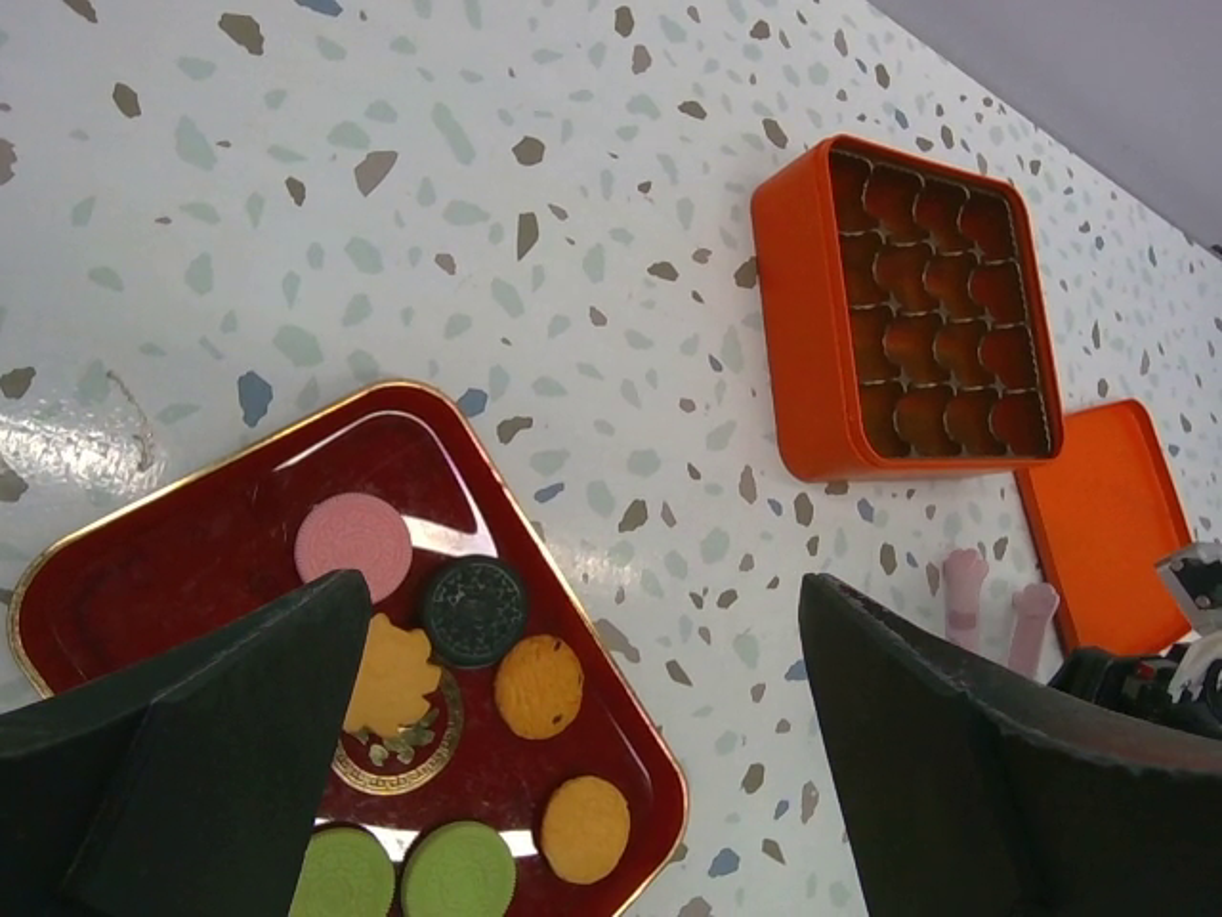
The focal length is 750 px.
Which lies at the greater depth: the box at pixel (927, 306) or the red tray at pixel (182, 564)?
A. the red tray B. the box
B
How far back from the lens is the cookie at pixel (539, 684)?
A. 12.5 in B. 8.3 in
A
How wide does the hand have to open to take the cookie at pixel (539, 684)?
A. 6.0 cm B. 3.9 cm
B
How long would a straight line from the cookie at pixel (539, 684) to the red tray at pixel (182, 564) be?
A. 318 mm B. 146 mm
B
